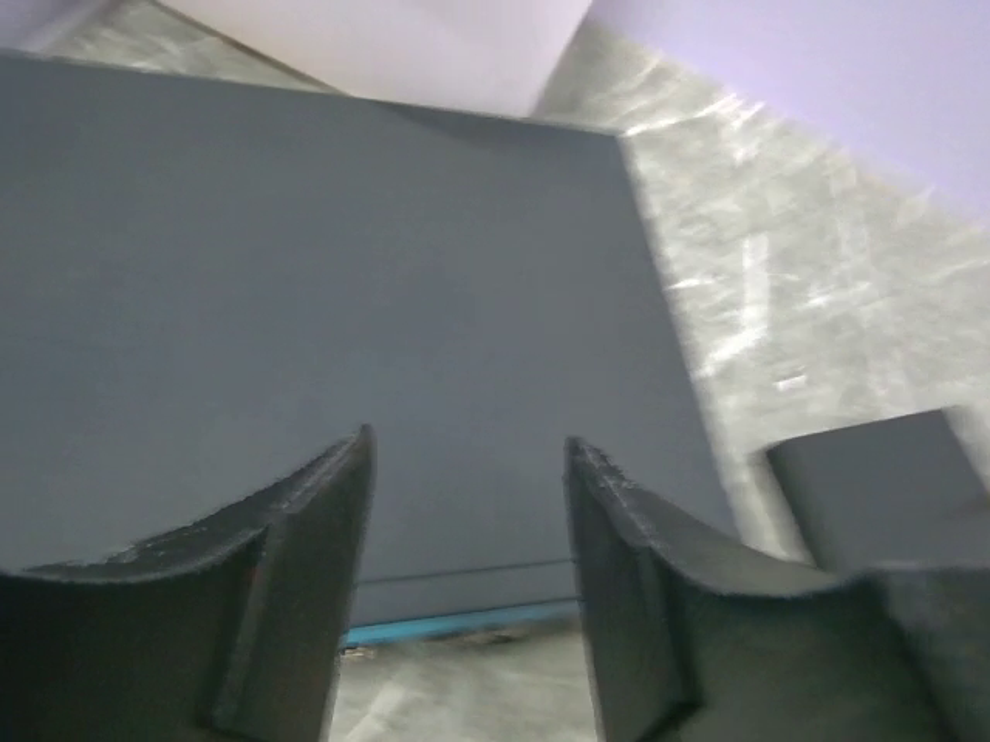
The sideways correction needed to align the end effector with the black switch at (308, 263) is 8.5 cm to the left.
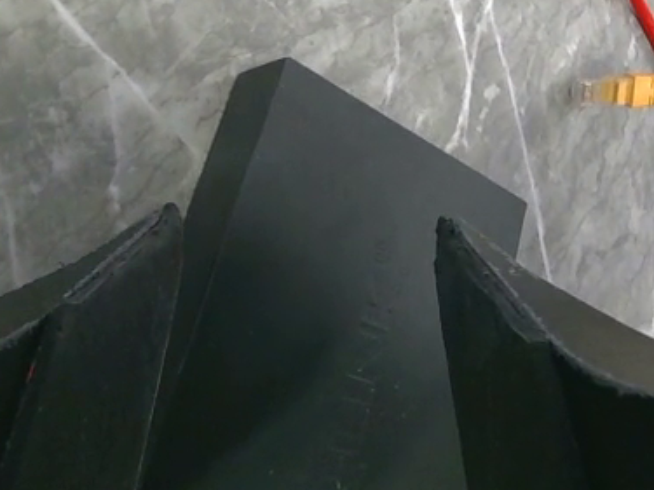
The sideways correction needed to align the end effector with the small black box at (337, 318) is 0.7 cm to the right.
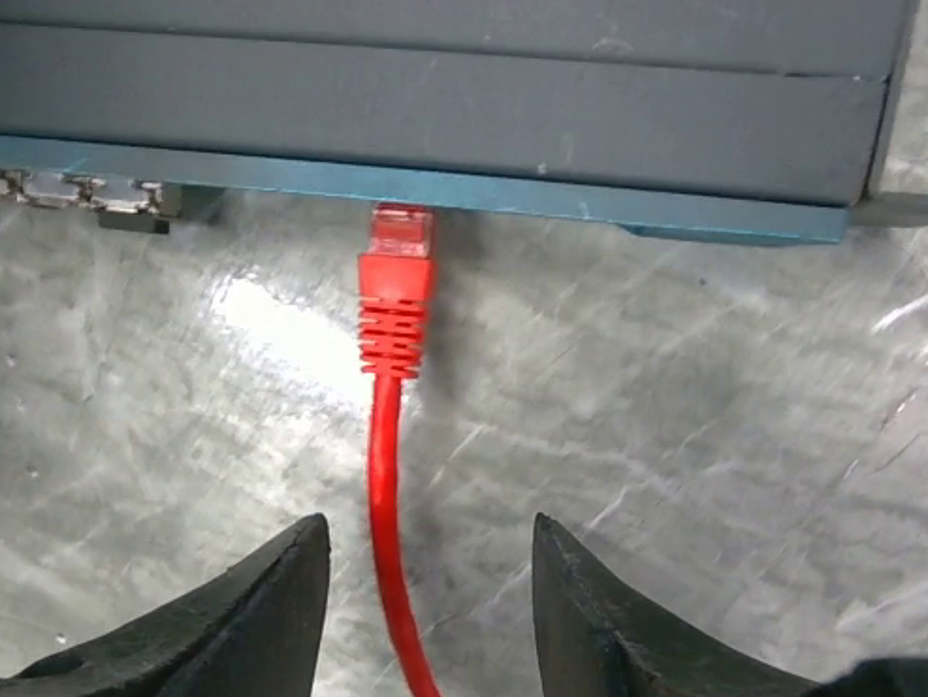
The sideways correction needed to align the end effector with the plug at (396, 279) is 0.5 cm to the left.
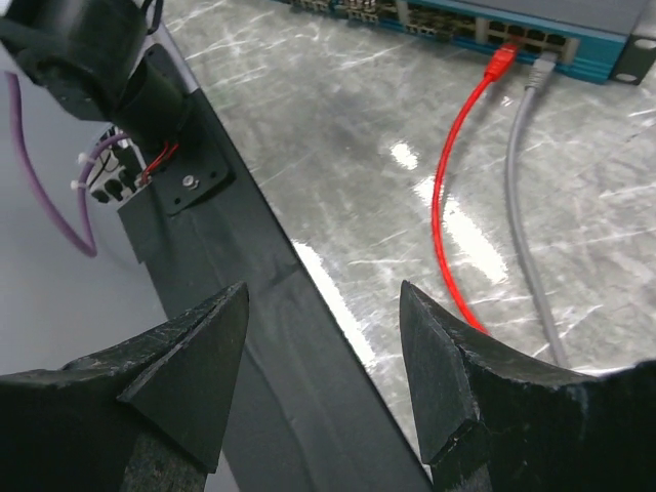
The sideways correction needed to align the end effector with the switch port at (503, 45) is 12.7 cm to the right.
